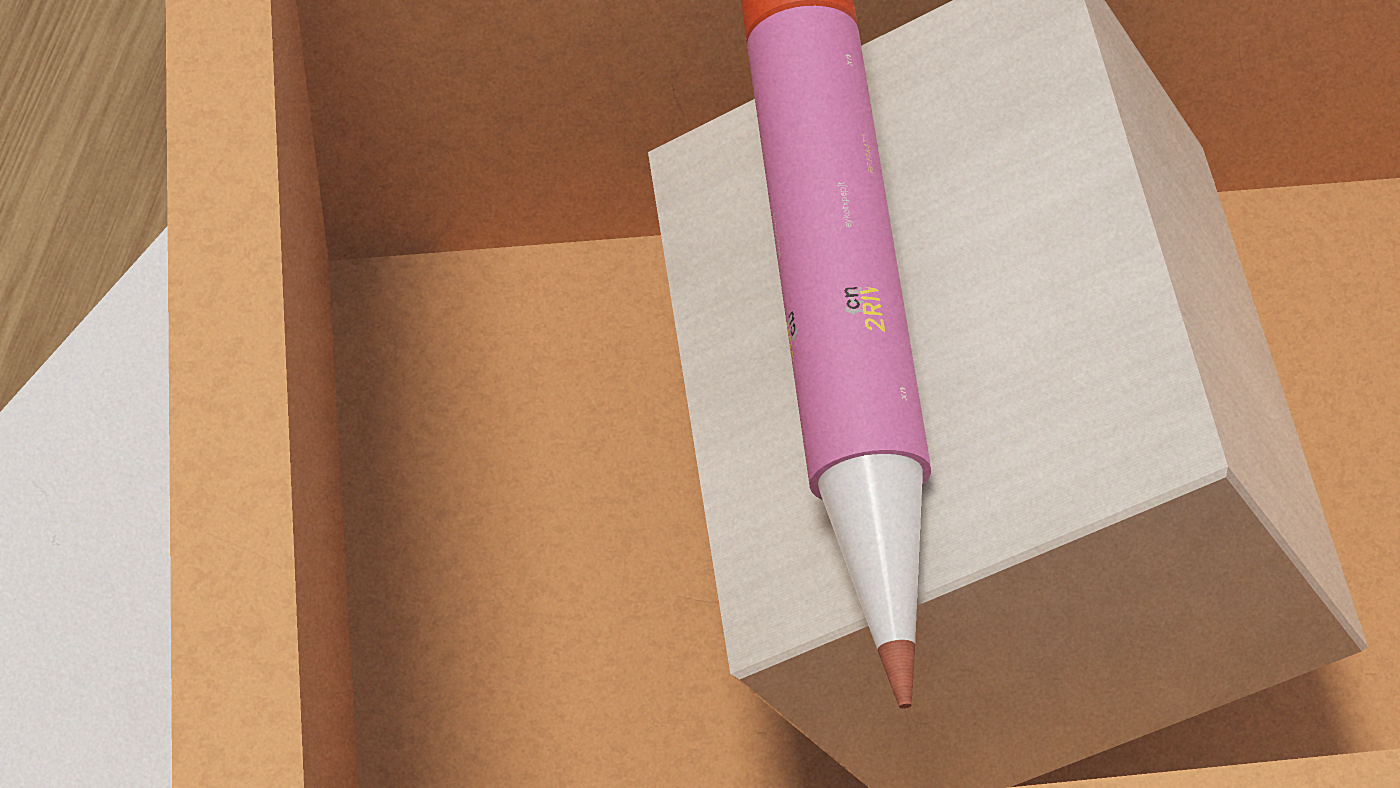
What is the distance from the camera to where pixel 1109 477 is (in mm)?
332

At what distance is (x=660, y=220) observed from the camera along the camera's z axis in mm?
395

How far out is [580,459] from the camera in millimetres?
424

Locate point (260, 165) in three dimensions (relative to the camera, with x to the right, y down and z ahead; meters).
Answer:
(-0.050, -0.026, 0.303)

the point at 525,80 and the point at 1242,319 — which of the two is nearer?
the point at 1242,319

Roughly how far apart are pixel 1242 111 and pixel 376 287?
0.148m

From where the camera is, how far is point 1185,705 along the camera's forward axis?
1.206 ft

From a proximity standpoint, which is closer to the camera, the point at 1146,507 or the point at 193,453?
the point at 193,453

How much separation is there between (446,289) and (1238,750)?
0.149 metres

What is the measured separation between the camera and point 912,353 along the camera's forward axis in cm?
35.8

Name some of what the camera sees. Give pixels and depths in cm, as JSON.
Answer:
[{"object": "box", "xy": [1044, 409], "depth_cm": 34.3}]

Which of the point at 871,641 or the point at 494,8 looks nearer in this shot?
the point at 871,641

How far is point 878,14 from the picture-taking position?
0.419 meters

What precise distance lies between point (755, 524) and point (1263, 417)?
0.233ft

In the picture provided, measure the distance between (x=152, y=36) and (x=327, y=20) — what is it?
45.96 inches

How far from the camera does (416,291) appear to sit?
445mm

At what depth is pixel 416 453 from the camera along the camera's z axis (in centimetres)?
42.4

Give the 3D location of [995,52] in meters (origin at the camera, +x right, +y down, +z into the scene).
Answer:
(0.042, -0.048, 0.378)
